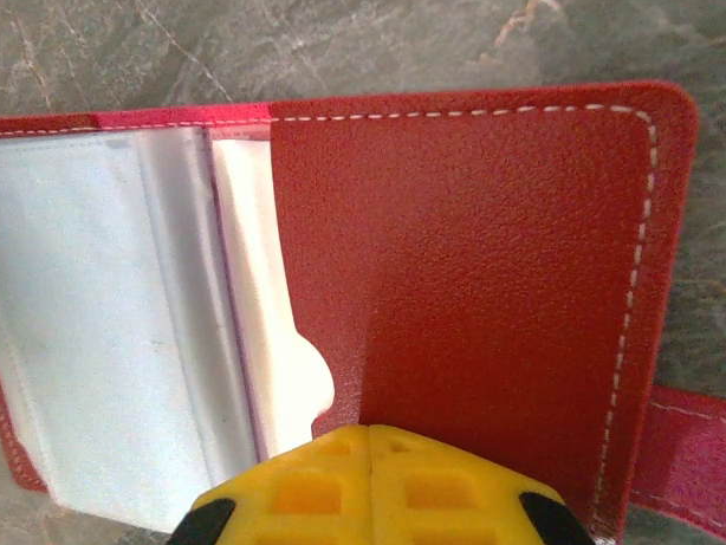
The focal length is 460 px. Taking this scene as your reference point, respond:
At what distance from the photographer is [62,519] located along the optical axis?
0.19 m

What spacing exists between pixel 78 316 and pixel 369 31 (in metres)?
0.08

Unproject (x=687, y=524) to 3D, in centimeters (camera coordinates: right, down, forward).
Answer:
(4.9, 3.8, 6.9)

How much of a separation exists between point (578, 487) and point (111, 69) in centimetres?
11.1

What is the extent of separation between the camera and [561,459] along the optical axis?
0.07 meters

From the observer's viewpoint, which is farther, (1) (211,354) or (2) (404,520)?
(1) (211,354)

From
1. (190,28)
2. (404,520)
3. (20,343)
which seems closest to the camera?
(404,520)

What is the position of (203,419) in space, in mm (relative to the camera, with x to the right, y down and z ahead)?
(-32, 29, 93)

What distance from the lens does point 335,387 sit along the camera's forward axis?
83mm

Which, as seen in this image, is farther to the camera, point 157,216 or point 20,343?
point 20,343

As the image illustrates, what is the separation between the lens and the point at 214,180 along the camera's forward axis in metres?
0.08

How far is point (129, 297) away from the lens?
9.2 centimetres

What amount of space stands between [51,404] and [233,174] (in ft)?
0.28

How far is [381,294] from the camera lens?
0.07 metres

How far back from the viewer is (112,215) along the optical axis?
0.09m

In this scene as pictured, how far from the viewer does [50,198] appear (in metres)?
0.09

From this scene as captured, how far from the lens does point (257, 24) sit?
0.07 meters

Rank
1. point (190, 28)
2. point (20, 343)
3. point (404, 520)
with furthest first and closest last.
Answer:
point (20, 343) → point (190, 28) → point (404, 520)

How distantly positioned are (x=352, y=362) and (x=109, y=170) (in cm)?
5.5

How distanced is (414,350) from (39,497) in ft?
0.67

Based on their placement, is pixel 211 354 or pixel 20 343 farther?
pixel 20 343

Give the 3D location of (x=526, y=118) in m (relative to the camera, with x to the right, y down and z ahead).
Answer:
(0.020, -0.018, 0.055)
